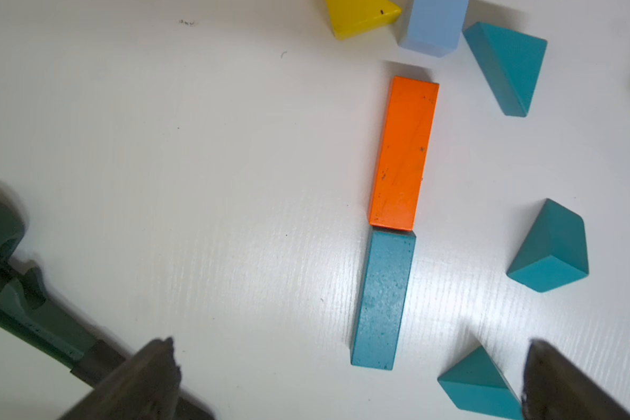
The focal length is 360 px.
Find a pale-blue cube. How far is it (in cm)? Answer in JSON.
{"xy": [435, 17], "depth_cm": 19.7}
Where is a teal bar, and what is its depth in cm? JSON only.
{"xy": [385, 298], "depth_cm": 23.4}
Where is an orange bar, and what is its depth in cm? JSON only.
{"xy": [403, 152], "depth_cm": 22.2}
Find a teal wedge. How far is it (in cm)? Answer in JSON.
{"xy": [509, 67], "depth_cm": 20.2}
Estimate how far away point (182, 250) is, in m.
0.241
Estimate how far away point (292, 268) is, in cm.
24.5
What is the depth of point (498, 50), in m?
0.201
